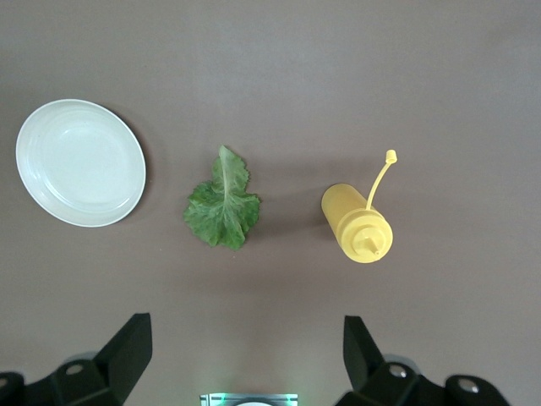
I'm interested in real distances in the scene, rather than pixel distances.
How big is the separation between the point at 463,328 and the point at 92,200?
0.702m

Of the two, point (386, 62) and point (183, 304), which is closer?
point (386, 62)

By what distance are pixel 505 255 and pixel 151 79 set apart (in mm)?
655

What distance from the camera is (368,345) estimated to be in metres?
0.121

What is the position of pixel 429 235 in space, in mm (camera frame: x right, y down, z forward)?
(269, 53, 556)

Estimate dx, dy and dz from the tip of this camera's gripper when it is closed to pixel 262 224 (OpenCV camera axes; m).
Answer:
(-0.006, -0.026, 0.390)

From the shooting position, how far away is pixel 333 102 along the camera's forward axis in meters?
0.496

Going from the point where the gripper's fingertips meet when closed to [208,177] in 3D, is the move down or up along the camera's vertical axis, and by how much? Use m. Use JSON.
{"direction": "up", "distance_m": 0.104}

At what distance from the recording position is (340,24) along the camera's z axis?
0.465 meters

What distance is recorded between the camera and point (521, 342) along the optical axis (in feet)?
2.021

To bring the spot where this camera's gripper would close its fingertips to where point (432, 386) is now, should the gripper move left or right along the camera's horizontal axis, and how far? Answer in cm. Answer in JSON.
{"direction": "right", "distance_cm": 6.2}

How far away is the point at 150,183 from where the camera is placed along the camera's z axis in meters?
0.534

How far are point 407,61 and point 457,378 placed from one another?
0.485 m

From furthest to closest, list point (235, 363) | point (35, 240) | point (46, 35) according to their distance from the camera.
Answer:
point (235, 363), point (35, 240), point (46, 35)

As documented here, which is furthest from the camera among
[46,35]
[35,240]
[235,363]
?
[235,363]

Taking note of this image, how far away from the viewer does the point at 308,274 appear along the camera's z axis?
1.900 ft

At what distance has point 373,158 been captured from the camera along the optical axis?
0.520 metres

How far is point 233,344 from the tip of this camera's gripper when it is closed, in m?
0.506

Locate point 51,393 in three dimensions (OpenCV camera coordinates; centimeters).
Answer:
(-6.5, 5.6, 9.5)

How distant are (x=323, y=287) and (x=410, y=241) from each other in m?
0.170

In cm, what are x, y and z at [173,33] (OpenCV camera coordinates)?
(-14.3, -24.8, 47.1)

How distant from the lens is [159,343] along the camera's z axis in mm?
621

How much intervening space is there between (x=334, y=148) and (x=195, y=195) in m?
0.235

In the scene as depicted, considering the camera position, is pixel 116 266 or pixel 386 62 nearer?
pixel 386 62

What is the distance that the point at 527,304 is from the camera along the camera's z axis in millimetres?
593

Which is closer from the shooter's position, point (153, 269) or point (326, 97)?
point (326, 97)

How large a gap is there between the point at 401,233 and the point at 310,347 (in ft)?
0.906
